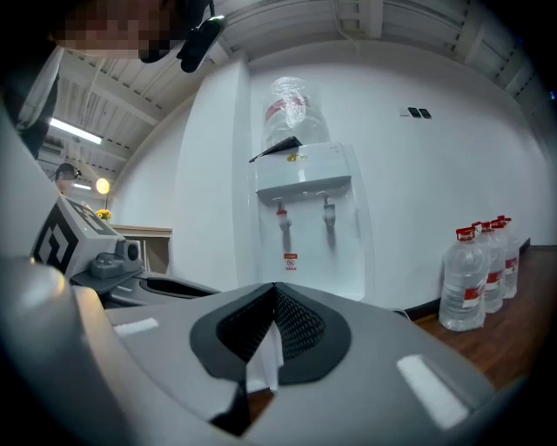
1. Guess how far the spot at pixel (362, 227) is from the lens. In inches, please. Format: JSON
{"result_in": 10.4}
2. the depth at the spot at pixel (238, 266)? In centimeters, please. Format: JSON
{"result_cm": 55.2}
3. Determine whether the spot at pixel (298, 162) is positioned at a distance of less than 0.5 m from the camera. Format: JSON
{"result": true}
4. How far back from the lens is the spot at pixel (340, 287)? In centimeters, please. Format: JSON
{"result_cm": 28.2}
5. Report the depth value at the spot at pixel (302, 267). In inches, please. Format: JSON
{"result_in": 12.4}
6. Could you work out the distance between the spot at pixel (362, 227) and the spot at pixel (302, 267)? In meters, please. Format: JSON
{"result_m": 0.172}
